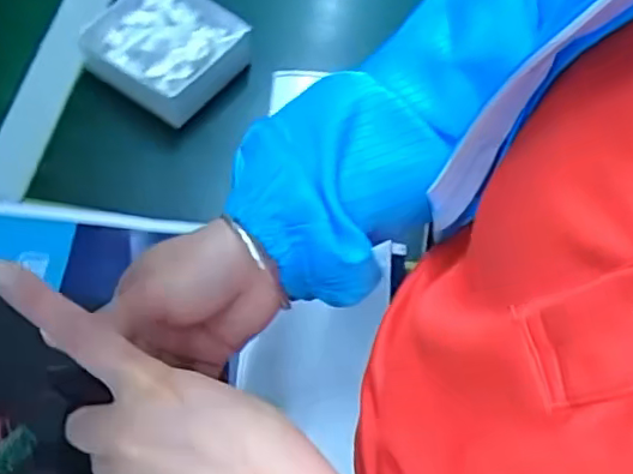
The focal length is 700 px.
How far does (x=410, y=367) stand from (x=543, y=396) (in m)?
0.077

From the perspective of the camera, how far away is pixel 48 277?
18.38 inches

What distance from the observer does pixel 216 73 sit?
1.711 feet

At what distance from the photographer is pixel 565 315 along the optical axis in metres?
0.190

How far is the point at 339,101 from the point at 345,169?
3.4 cm

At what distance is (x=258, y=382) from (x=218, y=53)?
245 millimetres

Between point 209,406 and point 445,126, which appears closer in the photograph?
point 209,406

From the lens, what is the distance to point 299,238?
0.307 metres

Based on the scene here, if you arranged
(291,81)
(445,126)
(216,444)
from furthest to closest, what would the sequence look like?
(291,81) > (445,126) > (216,444)

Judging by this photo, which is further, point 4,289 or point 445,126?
point 445,126

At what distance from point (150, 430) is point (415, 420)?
0.320ft

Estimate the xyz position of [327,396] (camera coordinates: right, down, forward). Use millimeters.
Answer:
(7, 105, 461)

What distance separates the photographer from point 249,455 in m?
0.250

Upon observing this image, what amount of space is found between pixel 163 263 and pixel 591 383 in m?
0.186

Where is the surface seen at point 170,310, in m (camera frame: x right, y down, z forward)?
(-0.066, 0.033, 0.311)

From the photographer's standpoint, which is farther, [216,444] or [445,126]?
[445,126]

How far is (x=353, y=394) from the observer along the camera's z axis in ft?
1.515

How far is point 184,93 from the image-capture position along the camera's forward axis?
50.5 centimetres

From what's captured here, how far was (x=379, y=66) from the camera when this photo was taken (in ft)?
1.081

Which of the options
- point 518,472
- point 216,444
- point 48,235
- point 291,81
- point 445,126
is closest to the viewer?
point 518,472

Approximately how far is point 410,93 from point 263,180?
0.251ft

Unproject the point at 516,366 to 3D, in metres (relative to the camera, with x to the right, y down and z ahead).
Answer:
(0.059, 0.038, 0.209)

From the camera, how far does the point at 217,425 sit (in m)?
0.255
